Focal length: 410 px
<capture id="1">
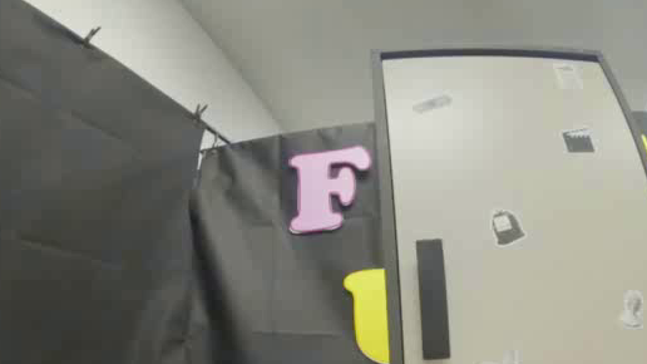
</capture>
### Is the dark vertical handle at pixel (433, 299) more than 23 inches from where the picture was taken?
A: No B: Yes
A

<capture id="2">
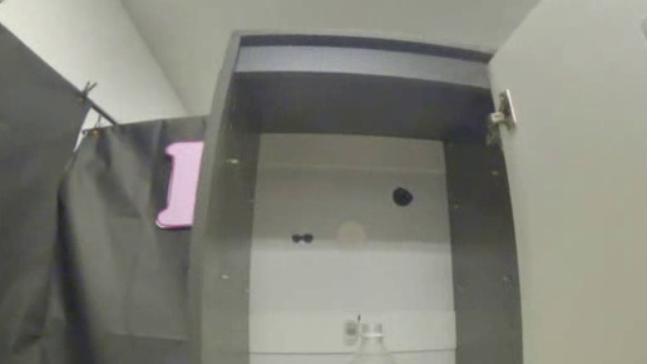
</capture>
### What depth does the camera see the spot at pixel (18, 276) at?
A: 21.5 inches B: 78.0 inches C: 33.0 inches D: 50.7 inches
C

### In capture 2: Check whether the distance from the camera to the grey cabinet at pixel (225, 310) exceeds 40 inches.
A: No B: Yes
A

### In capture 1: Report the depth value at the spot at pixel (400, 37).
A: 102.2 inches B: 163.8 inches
A

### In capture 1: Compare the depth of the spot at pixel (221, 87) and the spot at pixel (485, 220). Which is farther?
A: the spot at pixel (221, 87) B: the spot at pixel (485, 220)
A

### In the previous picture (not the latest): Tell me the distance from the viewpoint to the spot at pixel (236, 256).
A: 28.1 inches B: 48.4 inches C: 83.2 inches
B

